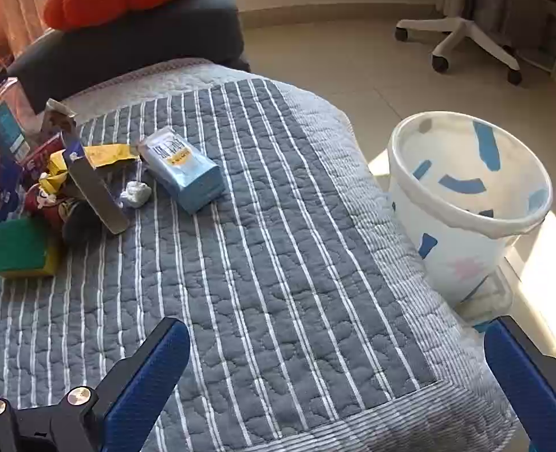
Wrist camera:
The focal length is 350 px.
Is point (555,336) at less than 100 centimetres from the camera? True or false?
True.
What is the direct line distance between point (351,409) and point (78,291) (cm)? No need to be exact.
28
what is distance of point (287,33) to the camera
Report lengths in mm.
1460
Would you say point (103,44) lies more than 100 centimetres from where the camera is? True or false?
False.
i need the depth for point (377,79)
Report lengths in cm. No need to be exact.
112
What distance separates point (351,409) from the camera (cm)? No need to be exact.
23
